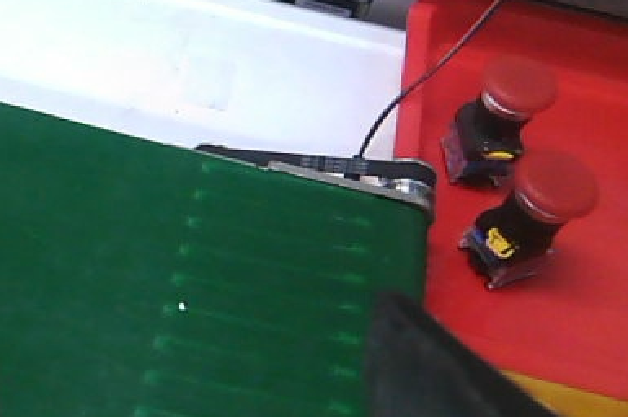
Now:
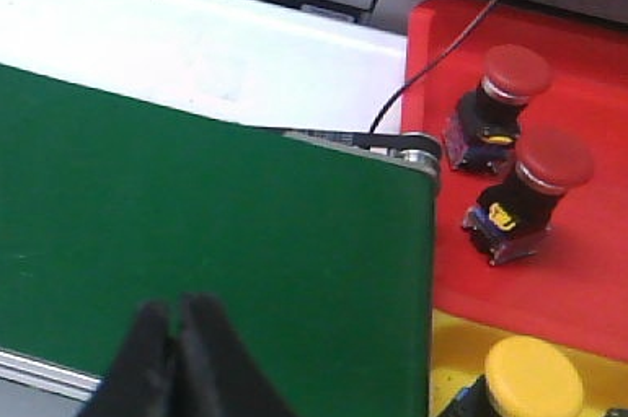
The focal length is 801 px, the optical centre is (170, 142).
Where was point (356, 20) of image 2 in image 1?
[353, 14]
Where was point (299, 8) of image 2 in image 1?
[293, 3]
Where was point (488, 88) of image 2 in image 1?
[489, 103]
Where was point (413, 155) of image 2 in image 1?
[405, 185]
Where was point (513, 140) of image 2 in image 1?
[514, 156]
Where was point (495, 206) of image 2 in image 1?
[493, 231]
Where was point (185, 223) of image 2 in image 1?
[159, 273]
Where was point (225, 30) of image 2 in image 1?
[214, 29]
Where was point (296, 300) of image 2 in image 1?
[275, 358]
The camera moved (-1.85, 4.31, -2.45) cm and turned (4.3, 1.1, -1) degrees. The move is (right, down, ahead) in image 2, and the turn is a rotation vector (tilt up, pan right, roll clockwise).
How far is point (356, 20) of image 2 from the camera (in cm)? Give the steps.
In image 1: (353, 14)
Lens distortion: small
Corrected for the turn = (353, 14) rotated by (-4.3, -1.1, 1) degrees = (337, 78)
Shift in y = 78 - 20 = 58 px
Pixels from centre = 78 - 142 = -64 px
Depth = (focal length * move down - pixels from centre * move ahead) / shift = (801 * 4.31 - (-64) * (-2.45)) / 58 = (3452.31 - 156.8) / 58 = 3295.51 / 58 = 56.8 cm
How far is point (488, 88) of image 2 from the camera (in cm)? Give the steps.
In image 1: (489, 103)
Lens distortion: small
Corrected for the turn = (489, 103) rotated by (-4.3, -1.1, 1) degrees = (471, 169)
Shift in y = 169 - 88 = 81 px
Pixels from centre = 169 - 142 = 27 px
Depth = (focal length * move down - pixels from centre * move ahead) / shift = (801 * 4.31 - 27 * (-2.45)) / 81 = (3452.31 - (-66.15)) / 81 = 3518.46 / 81 = 43.4 cm
